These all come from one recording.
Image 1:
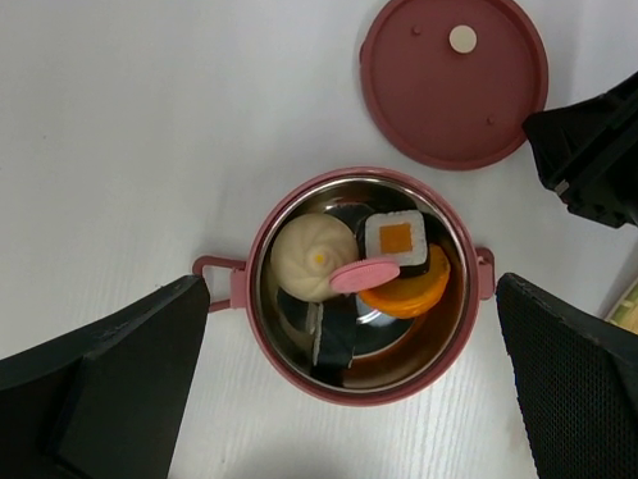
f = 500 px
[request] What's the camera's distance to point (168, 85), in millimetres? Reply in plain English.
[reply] It's roughly 355 millimetres from the lens.
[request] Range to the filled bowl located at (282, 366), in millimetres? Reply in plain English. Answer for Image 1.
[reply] 297 millimetres from the camera.
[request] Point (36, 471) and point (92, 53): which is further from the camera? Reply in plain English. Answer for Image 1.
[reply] Point (92, 53) lies farther out.
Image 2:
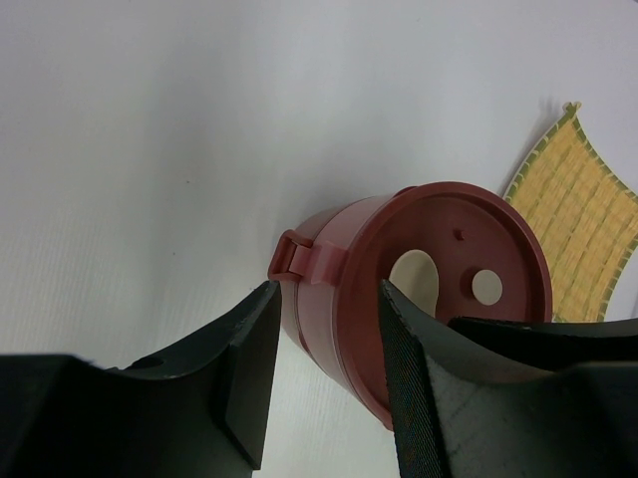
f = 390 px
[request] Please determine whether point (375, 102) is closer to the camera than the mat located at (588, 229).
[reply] Yes.
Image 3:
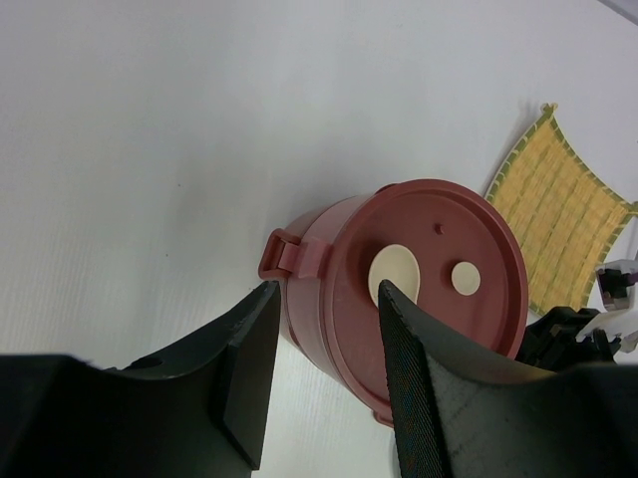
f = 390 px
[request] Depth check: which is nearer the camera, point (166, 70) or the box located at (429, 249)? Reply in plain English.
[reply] Should be the box located at (429, 249).
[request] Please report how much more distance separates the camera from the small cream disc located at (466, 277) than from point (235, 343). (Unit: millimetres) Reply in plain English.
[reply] By about 153 millimetres.
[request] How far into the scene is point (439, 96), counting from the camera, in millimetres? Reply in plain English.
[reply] Depth: 440 millimetres.
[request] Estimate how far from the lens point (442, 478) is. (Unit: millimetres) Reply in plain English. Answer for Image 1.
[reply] That's 371 millimetres.
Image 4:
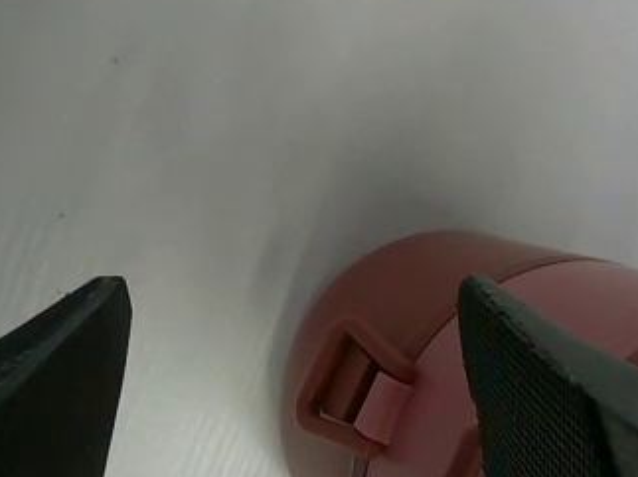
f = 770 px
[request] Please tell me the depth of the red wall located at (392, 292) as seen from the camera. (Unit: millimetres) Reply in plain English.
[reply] The camera is 273 millimetres from the red wall located at (392, 292).
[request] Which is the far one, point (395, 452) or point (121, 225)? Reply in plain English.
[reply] Point (121, 225) sits farther back.
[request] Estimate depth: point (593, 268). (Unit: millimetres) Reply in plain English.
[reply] Its depth is about 221 millimetres.
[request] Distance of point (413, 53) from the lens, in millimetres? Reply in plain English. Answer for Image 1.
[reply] 368 millimetres from the camera.
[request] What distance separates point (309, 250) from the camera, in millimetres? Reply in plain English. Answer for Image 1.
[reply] The camera is 321 millimetres from point (309, 250).
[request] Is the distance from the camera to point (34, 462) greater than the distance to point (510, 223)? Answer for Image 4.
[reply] No.
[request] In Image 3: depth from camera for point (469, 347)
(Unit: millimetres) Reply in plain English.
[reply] Maybe 84 millimetres.
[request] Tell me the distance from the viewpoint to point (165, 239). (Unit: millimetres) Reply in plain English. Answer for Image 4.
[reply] The camera is 298 millimetres from point (165, 239).
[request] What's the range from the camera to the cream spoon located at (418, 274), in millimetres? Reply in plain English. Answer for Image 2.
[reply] It's 205 millimetres away.
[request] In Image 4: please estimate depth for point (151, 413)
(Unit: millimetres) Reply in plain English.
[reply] The depth is 307 millimetres.
